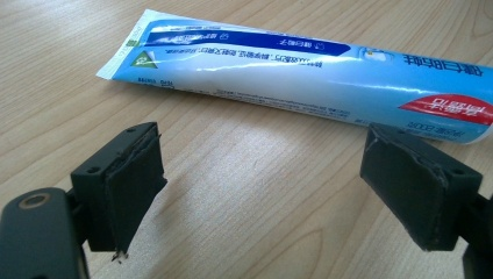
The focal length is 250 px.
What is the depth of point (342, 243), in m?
0.111
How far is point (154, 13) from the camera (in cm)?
15.6
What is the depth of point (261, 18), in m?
0.174
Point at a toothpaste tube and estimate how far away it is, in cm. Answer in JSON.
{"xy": [351, 84], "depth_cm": 11.4}
